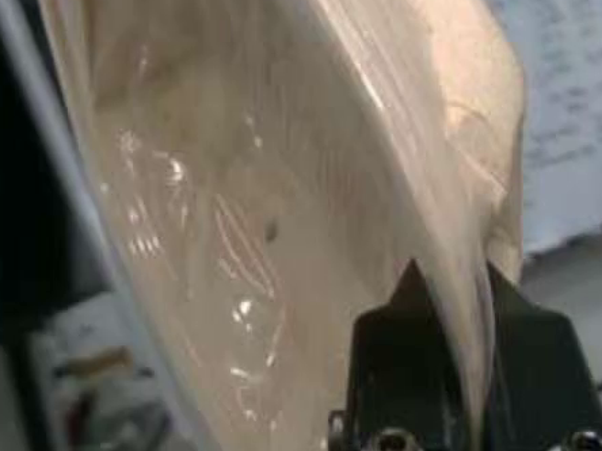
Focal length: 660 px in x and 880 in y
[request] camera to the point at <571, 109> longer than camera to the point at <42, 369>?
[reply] Yes.
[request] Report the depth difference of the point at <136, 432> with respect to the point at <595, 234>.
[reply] -0.68 m.
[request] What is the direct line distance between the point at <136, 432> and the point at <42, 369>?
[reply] 0.52 m.
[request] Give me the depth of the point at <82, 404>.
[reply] 1.93 m.
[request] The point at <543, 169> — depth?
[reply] 2.54 m.
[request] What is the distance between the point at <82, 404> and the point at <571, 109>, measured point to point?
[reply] 1.95 m.
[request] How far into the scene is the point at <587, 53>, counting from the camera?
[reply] 2.54 m.
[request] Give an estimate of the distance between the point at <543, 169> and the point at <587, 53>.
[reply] 0.40 m.
